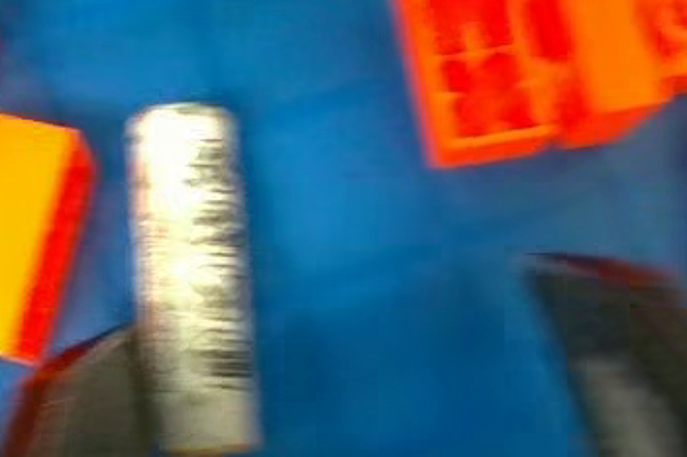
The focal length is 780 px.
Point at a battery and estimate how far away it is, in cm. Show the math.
Pixel: (195, 306)
Opposite edges: (137, 285), (247, 277)
Size in pixels = √((247 - 137)² + (285 - 277)²) = 110 px
Actual size ≈ 1.6 cm
Distance = focal length × actual size / size in pixels = 780 × 1.6 / 110 = 11.3 cm
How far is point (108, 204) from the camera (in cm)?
11.8
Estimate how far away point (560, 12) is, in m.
0.104
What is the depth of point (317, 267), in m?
0.114
